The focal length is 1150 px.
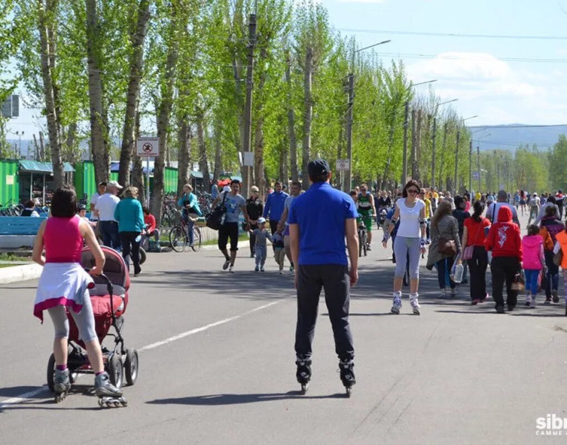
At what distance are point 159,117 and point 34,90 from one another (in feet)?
42.1

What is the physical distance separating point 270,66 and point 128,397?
47.4m

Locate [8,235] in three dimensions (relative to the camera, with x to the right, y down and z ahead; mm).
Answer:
(-6791, 309, 28344)

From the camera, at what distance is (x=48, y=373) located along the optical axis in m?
8.51

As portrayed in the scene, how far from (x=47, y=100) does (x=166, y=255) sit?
1331 centimetres

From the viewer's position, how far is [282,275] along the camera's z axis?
22.6 metres

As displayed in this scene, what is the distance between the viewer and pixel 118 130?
37312 millimetres

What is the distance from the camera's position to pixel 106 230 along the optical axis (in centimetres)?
2108

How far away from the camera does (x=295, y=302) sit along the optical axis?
1670 centimetres

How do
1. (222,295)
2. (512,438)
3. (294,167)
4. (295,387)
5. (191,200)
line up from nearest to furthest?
(512,438) → (295,387) → (222,295) → (191,200) → (294,167)

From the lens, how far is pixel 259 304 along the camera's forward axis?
1645cm

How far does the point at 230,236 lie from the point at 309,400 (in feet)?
49.0

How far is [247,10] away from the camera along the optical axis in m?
55.6

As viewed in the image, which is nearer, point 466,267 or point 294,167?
point 466,267

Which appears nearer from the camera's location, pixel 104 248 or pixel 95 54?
pixel 104 248

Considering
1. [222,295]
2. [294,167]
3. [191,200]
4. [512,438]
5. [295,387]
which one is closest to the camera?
[512,438]

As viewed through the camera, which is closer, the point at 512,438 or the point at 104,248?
the point at 512,438

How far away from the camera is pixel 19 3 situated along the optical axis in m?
35.2

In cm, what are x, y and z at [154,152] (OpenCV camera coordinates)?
(-327, -178, 2920)

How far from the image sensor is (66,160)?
64250 millimetres

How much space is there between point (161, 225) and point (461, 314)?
24451 mm

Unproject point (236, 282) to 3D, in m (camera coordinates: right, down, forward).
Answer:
(-0.84, 1.09, 20.67)

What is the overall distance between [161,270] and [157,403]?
614 inches
